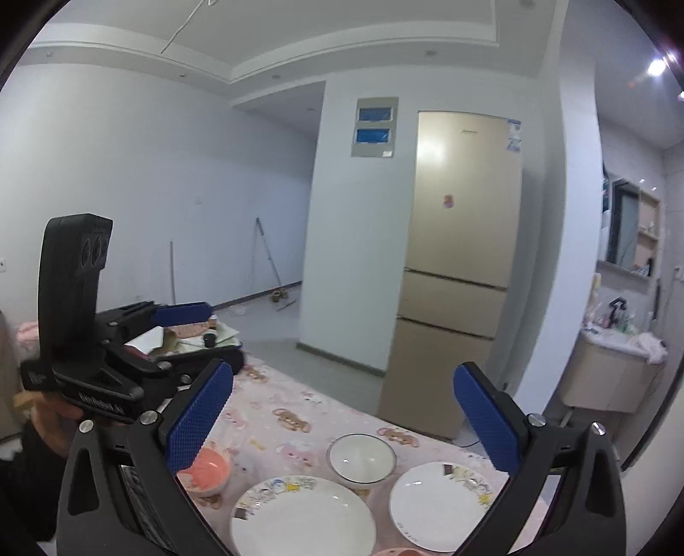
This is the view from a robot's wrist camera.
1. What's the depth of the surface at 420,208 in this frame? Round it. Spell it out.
One hundred sixteen centimetres.
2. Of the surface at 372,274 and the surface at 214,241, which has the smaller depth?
The surface at 372,274.
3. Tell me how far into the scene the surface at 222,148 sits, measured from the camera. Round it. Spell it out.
Two hundred thirty-seven centimetres.
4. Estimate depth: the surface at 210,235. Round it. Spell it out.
Two hundred fifty-six centimetres.
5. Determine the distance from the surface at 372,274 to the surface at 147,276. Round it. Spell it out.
Two hundred seven centimetres.
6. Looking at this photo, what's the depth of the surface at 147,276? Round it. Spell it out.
One hundred ninety-nine centimetres.
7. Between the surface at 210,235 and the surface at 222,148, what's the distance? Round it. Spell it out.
Ninety-eight centimetres.
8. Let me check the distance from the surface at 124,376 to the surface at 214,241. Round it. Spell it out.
Two hundred eighty-nine centimetres.
